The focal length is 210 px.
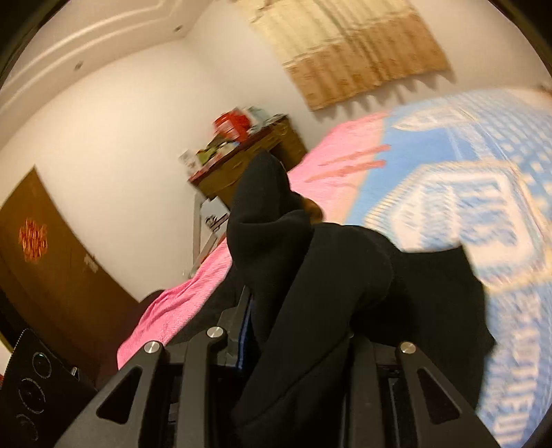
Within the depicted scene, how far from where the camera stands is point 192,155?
1.673 meters

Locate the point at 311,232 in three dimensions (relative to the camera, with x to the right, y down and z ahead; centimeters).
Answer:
(1.5, -0.3, 9.9)

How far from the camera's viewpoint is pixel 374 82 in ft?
4.064

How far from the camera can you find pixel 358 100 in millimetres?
1479

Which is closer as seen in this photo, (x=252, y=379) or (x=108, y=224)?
(x=252, y=379)

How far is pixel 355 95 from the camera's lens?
146.0cm

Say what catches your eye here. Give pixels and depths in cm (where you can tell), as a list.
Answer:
- black garment (328, 276): 8.5 cm
- bed (466, 207)
- dark wooden door (41, 262)
- wooden desk (245, 160)

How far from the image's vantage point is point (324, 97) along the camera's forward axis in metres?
1.581

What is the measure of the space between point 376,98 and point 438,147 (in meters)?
1.481

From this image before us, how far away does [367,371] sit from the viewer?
0.184 ft

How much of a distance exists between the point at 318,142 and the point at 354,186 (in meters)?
1.837

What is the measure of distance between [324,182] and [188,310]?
18.12 inches

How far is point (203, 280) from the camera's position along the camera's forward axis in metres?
0.464

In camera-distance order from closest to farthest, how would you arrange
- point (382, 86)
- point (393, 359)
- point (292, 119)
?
point (393, 359) < point (382, 86) < point (292, 119)

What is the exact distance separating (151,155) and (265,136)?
1.076 m

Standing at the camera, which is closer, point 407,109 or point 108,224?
point 407,109

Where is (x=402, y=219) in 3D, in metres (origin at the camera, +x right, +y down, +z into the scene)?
(0.191, -0.028, 0.286)

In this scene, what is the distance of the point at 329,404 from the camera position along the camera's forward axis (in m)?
0.059
